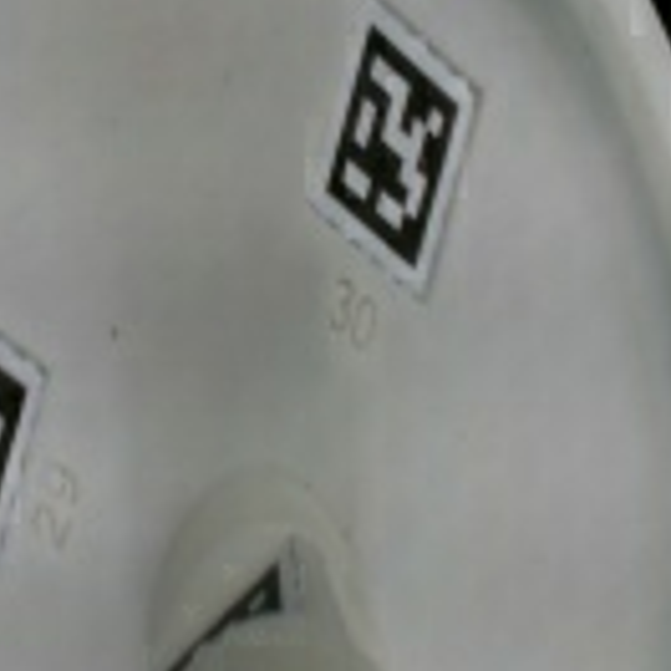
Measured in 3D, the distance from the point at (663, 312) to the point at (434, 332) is 0.048 m.
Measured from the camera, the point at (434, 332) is 0.161 m away.
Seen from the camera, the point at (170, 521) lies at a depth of 0.154 m.
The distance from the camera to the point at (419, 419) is 0.162 m.
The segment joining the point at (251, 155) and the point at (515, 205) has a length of 0.053 m.
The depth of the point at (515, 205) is 0.162 m.
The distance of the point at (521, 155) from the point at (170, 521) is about 0.080 m.
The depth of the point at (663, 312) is 0.168 m.
